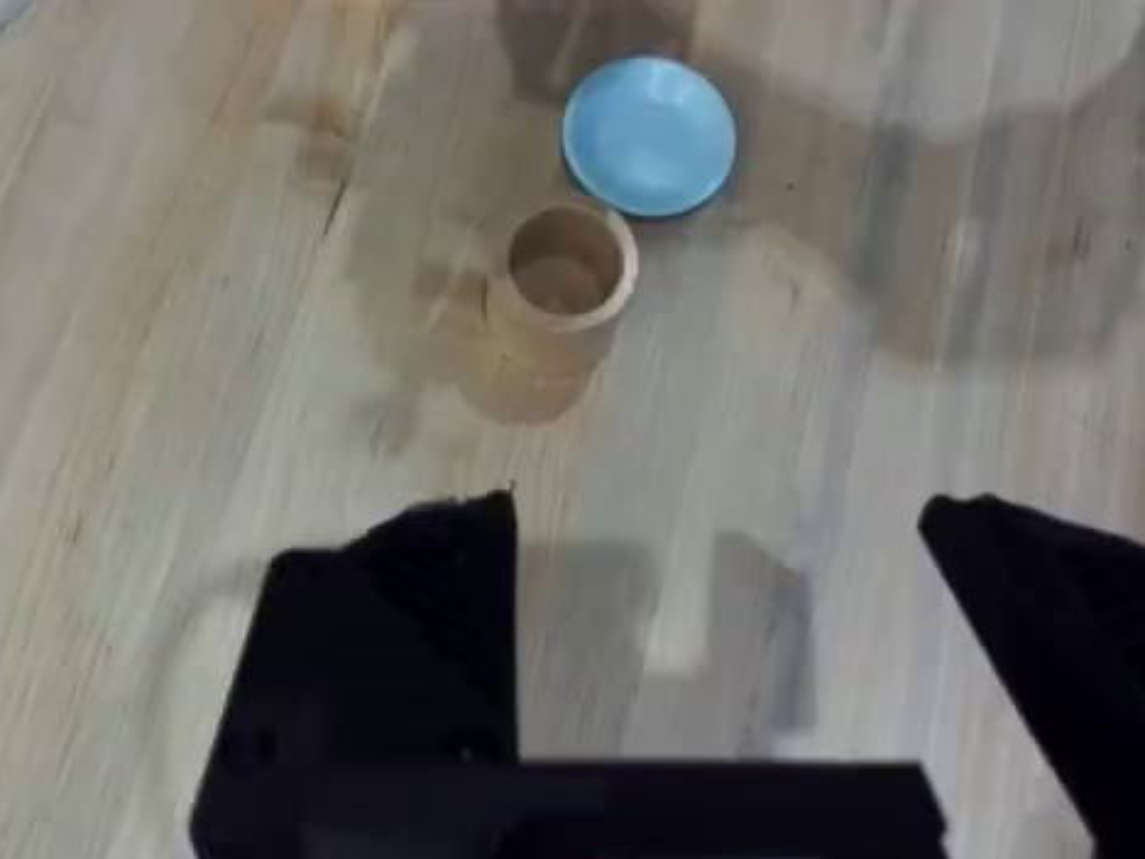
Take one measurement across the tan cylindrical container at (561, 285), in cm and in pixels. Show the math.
Physical size ≈ 7.0 cm
Edges: (528, 367), (591, 205)
Apparent size = √((591 − 528)² + (367 − 205)²) = 174 px
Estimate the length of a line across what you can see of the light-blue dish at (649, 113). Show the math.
Physical size ≈ 7.9 cm
Edges: (571, 98), (727, 175)
Apparent size = √((727 − 571)² + (175 − 98)²) = 174 px
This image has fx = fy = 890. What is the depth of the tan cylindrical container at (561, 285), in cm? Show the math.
Distance = focal length × physical size ÷ apparent size = 890 × 7.0 ÷ 174 = 35.8 cm
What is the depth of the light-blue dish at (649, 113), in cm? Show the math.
Distance = focal length × physical size ÷ apparent size = 890 × 7.9 ÷ 174 = 40.4 cm
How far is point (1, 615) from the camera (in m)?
0.353
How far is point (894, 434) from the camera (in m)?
0.393
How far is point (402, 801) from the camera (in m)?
0.116
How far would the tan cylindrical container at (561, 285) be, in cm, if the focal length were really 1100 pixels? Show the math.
Distance = focal length × physical size ÷ apparent size = 1100 × 7.0 ÷ 174 = 44.3 cm
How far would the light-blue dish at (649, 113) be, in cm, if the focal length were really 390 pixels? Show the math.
Distance = focal length × physical size ÷ apparent size = 390 × 7.9 ÷ 174 = 17.7 cm
